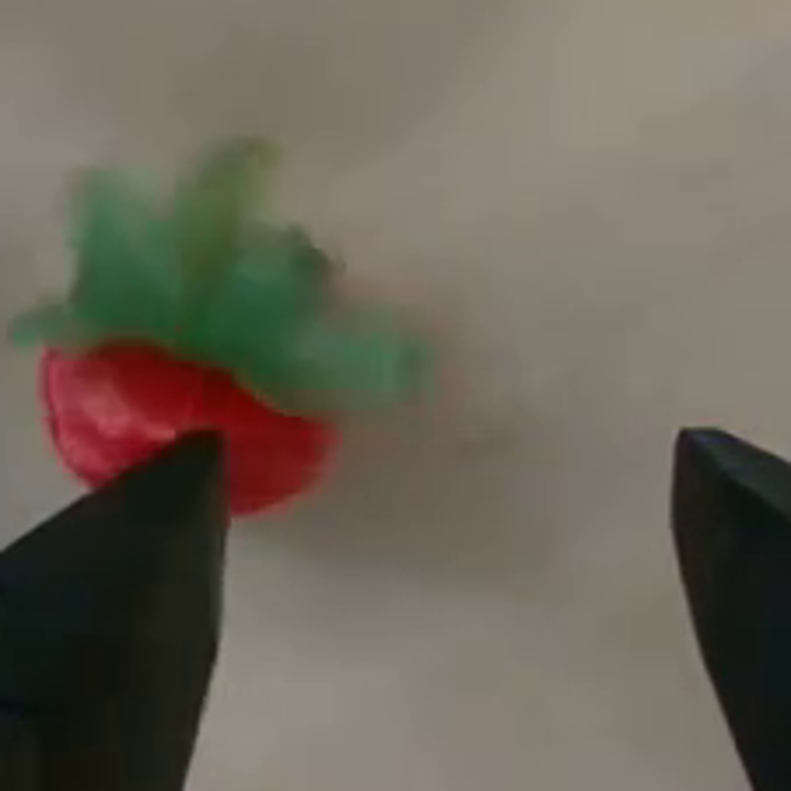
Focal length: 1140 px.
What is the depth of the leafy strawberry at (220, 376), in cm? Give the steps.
True size ≈ 4.5 cm
Edges: (81, 188), (304, 489)
Size in pixels = √((304 − 81)² + (489 − 188)²) = 375 px
Depth = focal length × true size / size in pixels = 1140 × 4.5 / 375 = 13.7 cm
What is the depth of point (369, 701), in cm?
14.1
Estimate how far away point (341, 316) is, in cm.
13.2
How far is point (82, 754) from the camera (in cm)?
6.5
